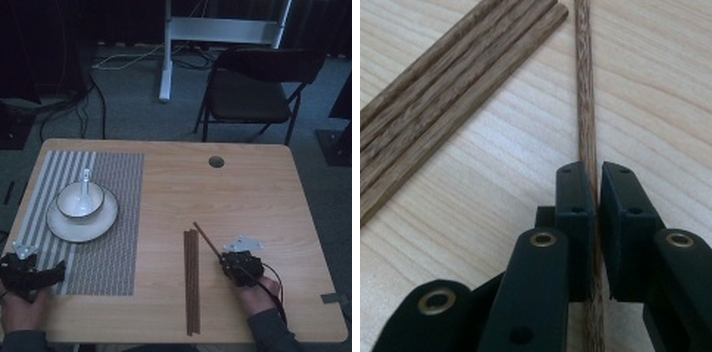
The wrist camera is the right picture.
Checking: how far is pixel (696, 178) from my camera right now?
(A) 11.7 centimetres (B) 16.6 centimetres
(A)

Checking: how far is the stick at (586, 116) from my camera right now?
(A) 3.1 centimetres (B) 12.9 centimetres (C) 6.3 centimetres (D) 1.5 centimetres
(B)

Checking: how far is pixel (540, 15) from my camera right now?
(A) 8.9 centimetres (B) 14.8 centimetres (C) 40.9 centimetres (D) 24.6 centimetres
(B)

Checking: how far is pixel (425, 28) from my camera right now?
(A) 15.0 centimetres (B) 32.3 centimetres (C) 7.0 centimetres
(A)

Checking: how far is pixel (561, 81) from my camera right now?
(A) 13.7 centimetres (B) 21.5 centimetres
(A)

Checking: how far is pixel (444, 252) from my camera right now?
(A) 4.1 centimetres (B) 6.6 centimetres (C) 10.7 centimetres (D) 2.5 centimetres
(C)

